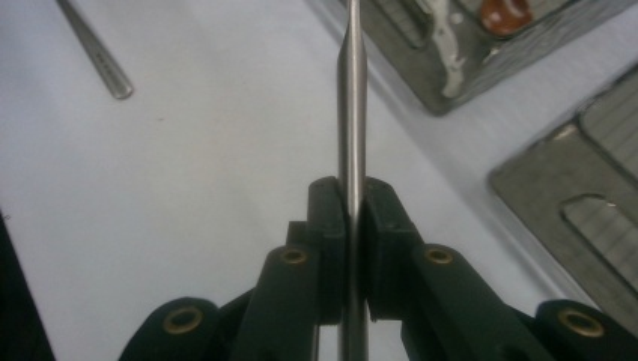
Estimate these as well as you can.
### Tell me the distance from the viewpoint to the surface at column 23, row 48. Give it in inches. Format: JSON
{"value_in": 8.8}

### i need the depth for the surface at column 449, row 95
Give it in inches. Format: JSON
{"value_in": 8.1}

### Estimate the distance from the camera to the surface at column 127, row 20. Give it in inches. Format: JSON
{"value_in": 9.3}

